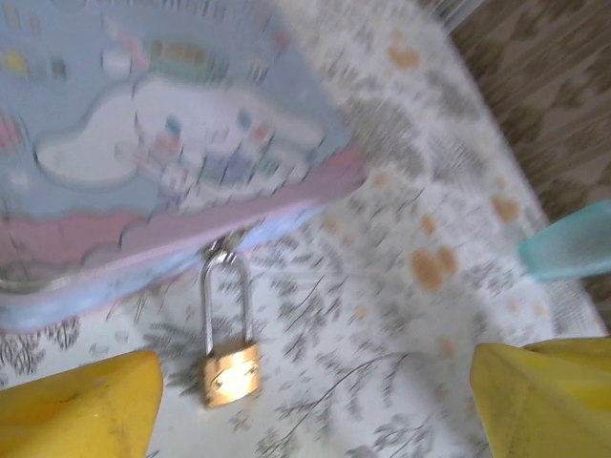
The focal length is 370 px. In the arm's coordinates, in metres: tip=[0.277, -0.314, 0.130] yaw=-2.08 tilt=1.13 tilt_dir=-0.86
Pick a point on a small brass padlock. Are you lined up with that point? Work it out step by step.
Small brass padlock: at (230, 363)
Going straight down, the gripper lands at: (173, 410)
Error right in the image ≈ 0.017 m
Error up in the image ≈ 0.020 m
Image right, in the arm's axes = (cos(yaw), sin(yaw)) = (cos(-2.08), sin(-2.08)) = (-0.487, -0.873)
Image up, in the arm's axes = (-sin(yaw), cos(yaw)) = (0.873, -0.487)
Move = error right · image right + error up · image up = 0.017 · (-0.487, -0.873) + 0.020 · (0.873, -0.487) = (0.009, -0.025) m
Target = tip + move = (0.277, -0.314) + (0.009, -0.025) = (0.286, -0.339) m
Length of the move = √(0.009² + (-0.025)²) = 0.027 m
Lined up (within 0.02 m)? 0.027 ≥ 0.02, so no
